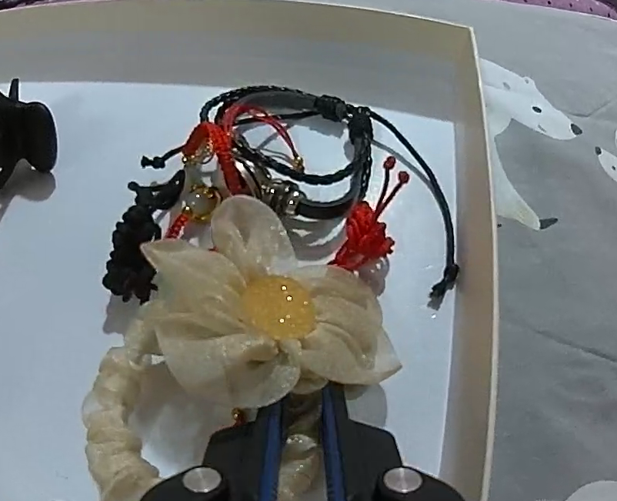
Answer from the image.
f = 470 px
Question: From this vantage point, how far off is pixel (118, 257)? Round it.
Answer: 5 in.

Question: From this vantage point, how far off is pixel (115, 293)? Round it.
Answer: 5 in.

Question: From this vantage point, how far off is the cream scrunchie at (267, 322)? Round it.
Answer: 4 in.

Question: From this vantage point, how far off is pixel (542, 207)? Round it.
Answer: 7 in.

Question: From this vantage point, how far off is pixel (275, 188)? Round it.
Answer: 6 in.

